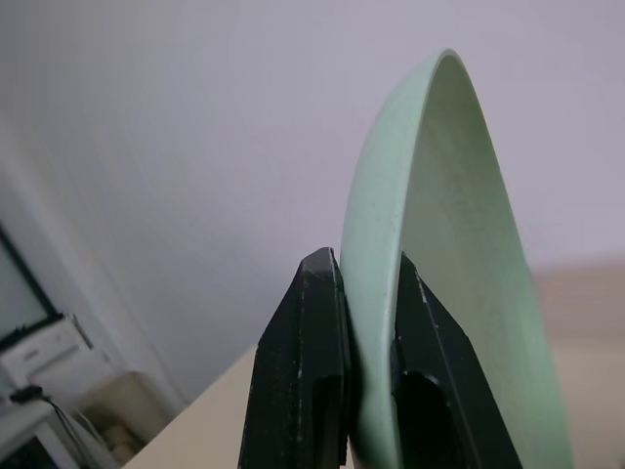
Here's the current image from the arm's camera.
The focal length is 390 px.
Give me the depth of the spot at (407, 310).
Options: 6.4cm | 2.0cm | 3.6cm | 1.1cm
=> 6.4cm
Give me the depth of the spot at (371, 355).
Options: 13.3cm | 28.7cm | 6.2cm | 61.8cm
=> 6.2cm
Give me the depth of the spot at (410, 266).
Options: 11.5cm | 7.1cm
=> 7.1cm
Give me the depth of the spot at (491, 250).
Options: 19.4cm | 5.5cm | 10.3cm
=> 19.4cm
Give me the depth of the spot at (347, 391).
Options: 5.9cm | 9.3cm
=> 5.9cm
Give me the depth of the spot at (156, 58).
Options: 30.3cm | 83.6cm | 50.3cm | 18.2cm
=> 83.6cm
